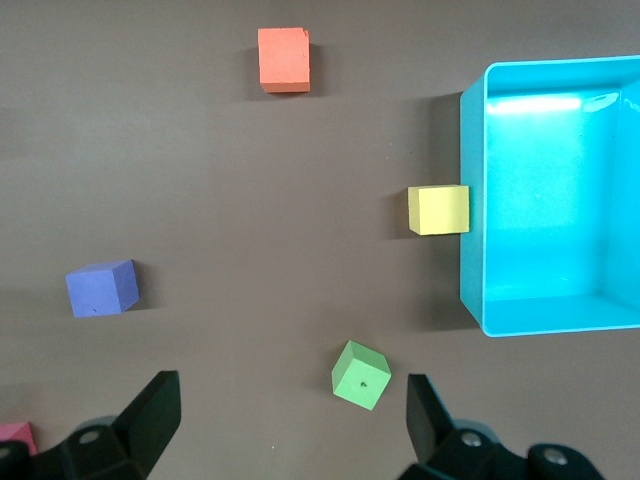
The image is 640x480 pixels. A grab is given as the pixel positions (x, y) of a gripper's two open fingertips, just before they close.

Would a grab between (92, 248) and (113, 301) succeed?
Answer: No

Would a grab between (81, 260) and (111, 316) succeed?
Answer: Yes

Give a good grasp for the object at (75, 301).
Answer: [[97, 256], [102, 317]]

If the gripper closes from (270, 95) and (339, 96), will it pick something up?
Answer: No

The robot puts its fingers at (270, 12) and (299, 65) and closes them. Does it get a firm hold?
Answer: No

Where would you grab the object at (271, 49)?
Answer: [[253, 64], [317, 63]]

